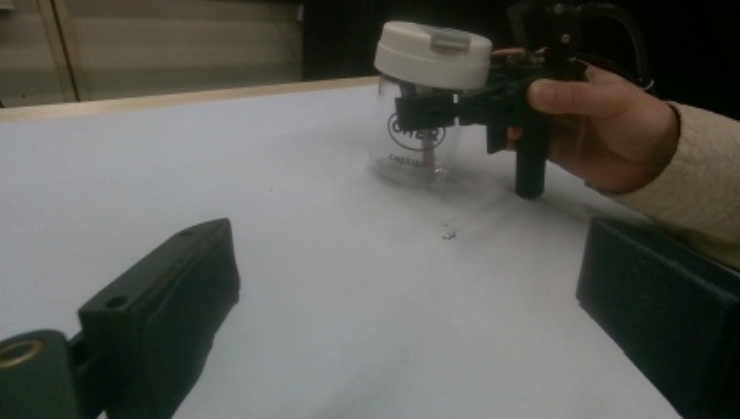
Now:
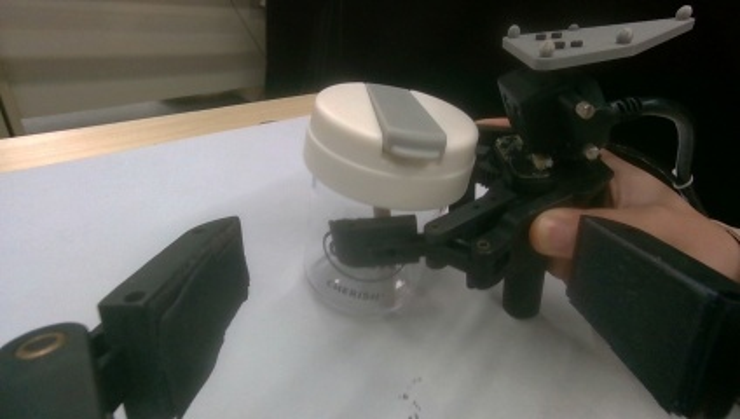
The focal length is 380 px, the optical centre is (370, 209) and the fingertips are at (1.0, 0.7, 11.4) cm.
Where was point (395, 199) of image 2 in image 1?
[438, 78]
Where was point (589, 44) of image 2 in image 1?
out of view
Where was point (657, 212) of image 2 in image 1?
[615, 85]
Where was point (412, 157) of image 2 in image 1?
[449, 47]
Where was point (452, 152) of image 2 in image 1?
[475, 48]
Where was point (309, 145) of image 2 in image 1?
[380, 51]
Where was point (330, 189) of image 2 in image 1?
[395, 82]
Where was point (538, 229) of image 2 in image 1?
[532, 89]
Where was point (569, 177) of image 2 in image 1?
[555, 66]
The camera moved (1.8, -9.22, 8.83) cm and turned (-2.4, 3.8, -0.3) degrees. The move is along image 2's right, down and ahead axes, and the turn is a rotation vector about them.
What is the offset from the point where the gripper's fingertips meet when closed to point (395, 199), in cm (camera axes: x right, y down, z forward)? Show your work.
Same point in image 1: (438, 78)
Lens distortion: small
With the camera's turn undone = (438, 78) rotated by (2.4, -3.8, 0.3) degrees = (414, 62)
Parallax in y = 62 - 199 = -137 px
Pixels from centre = 62 - 209 = -147 px
Depth = (focal length * move down - pixels from centre * move ahead) / parallax = (380 * (-9.22) - (-147) * 8.83) / (-137) = (-3503.6 - (-1298.01)) / (-137) = -2205.59 / (-137) = 16.1 cm
Right of the camera = (x - centre x) * depth / focal length = (395 - 370) * 16.1 / 380 = 1.1 cm
Down from the camera = (y - centre y) * depth / focal length = (199 - 209) * 16.1 / 380 = -0.4 cm
From the fingertips = (right, down, depth) - fingertips = (1.1, -0.4, 16.1) - (1.0, 0.7, 11.4) = (0.1, -1.1, 4.7) cm
If I closed now, would that point be between the fingertips? no
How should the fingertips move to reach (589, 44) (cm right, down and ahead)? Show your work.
Same point in image 1: out of view, so can't triangulate
Estimated depth ≈ 15.0 cm
Right of the camera = (x - centre x) * depth / focal length = (589 - 370) * 15.0 / 380 = 8.6 cm
Down from the camera = (y - centre y) * depth / focal length = (44 - 209) * 15.0 / 380 = -6.5 cm
From the fingertips = (right, down, depth) - fingertips = (8.6, -6.5, 15.0) - (1.0, 0.7, 11.4) = (7.6, -7.2, 3.6) cm
If I closed now, would that point be between the fingertips? no
